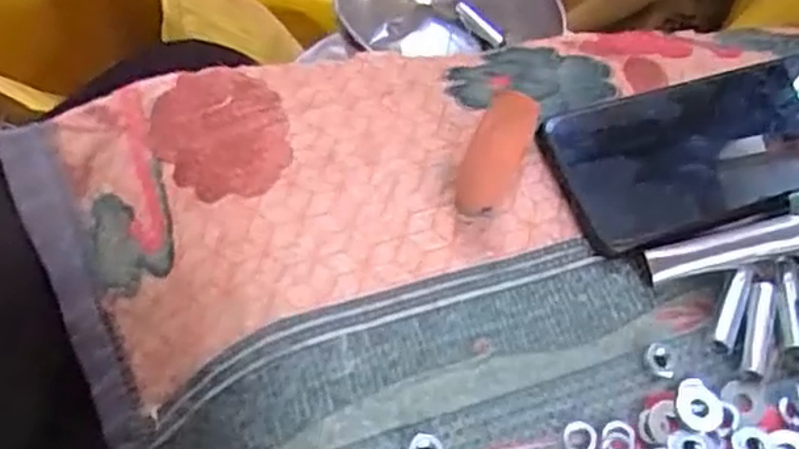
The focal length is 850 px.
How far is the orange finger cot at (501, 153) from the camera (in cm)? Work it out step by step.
Edge pixels: (527, 95), (467, 217)
Physical span ~ 6.2 cm
Span in the image = sqrt((527 - 467)**2 + (217 - 95)**2) = 136 px
Distance from the camera = focal length * physical span / span in the image = 850 * 6.2 / 136 = 38.8 cm
